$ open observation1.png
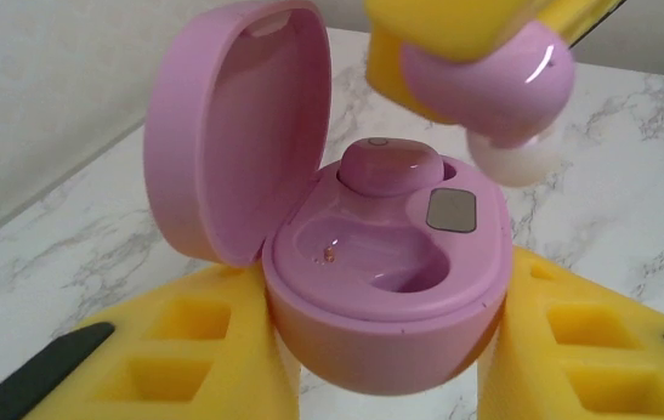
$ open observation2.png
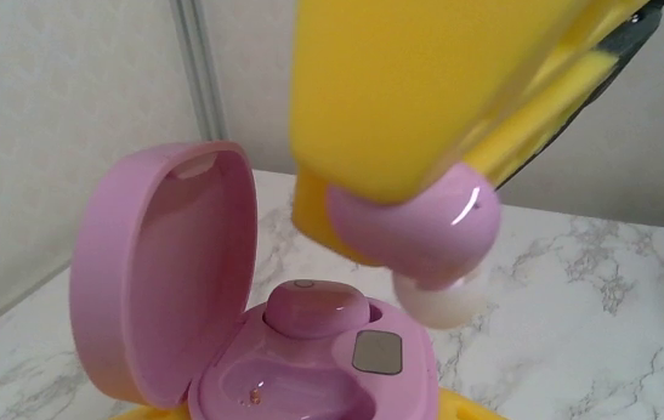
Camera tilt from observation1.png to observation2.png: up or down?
Up.
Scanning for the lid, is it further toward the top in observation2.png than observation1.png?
No.
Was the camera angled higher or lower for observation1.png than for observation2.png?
Lower.
